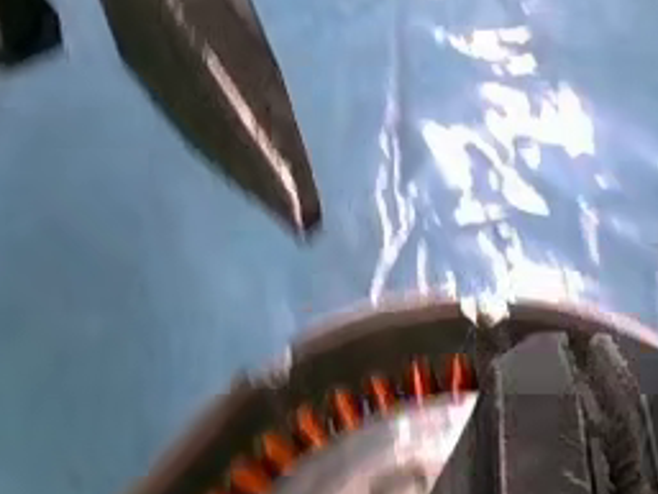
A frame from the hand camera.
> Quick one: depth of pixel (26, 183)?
287 mm.
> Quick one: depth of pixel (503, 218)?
229 mm.
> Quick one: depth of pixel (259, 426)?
160 mm.
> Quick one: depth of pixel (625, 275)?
204 mm.
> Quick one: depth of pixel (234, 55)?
125 mm.
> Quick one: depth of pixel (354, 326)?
163 mm.
